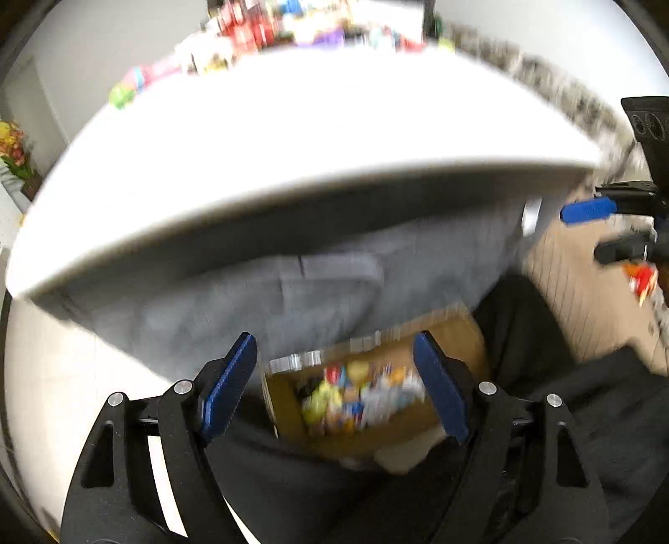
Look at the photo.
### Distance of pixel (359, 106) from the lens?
160 mm

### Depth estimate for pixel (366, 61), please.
244 mm

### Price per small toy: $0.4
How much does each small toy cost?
Each small toy costs $0.4.

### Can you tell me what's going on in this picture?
A wide-angle view past black gripper fingers with blue pads shows a white tabletop piled with colorful items at its far edge, and an open box of small colorful things below it.

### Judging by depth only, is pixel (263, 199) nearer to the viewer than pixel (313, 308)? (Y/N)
Y

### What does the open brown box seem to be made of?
Cardboard

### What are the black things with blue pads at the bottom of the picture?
Robot gripper fingers

